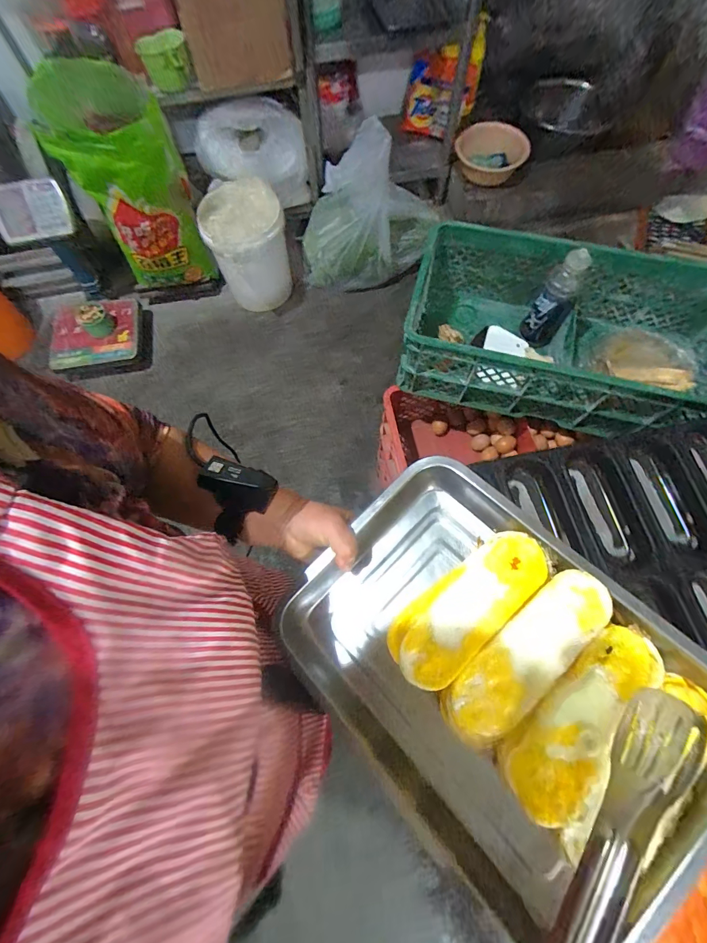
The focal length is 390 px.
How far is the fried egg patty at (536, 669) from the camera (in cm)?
31.2
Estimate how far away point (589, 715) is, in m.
0.291
